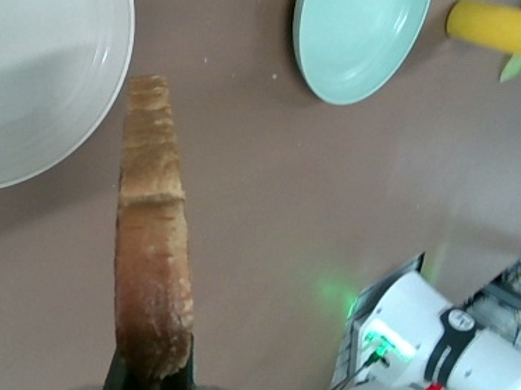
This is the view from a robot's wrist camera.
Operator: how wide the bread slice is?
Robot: approx. 1.7 cm
